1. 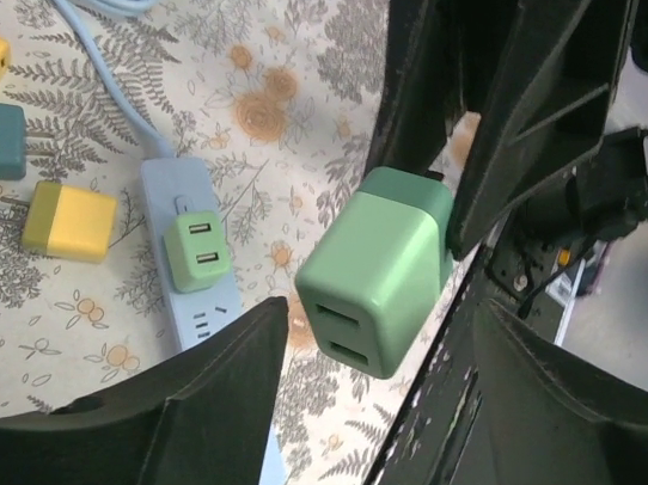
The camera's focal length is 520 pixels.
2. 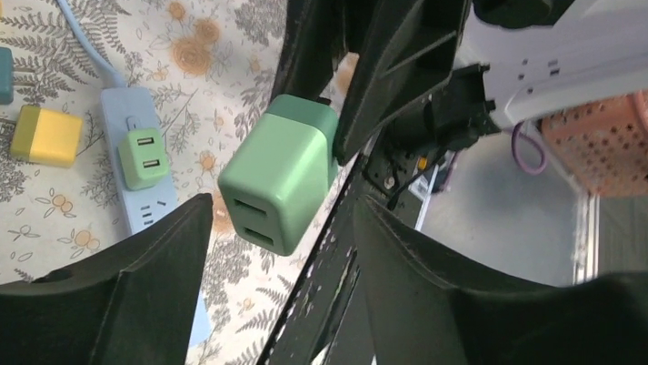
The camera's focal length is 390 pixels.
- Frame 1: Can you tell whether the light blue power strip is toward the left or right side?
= left
